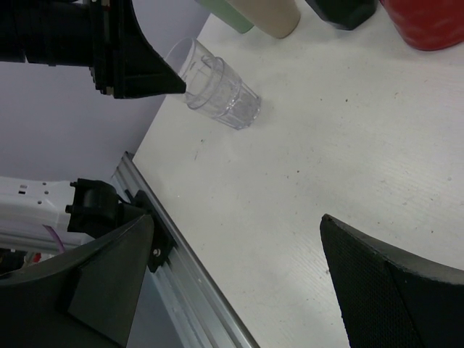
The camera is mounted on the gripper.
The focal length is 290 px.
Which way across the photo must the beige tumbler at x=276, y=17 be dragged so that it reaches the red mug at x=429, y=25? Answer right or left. right
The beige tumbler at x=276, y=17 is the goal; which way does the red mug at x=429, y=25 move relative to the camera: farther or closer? farther
